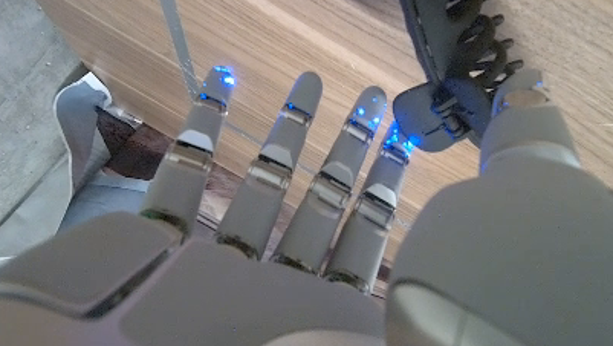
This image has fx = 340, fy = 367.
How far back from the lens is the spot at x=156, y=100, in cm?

Close to 55.0 cm.

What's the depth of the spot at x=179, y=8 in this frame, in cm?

That's 30.4 cm.

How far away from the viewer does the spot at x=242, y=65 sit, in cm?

About 33.4 cm from the camera.

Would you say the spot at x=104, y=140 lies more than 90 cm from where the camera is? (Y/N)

N

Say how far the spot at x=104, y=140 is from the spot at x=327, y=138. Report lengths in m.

About 0.538 m apart.

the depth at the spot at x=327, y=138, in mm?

Looks like 378 mm.

